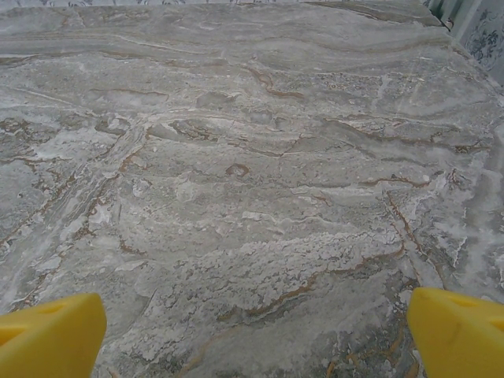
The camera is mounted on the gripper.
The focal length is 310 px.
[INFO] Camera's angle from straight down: 37°
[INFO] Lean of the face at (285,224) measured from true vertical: 90°
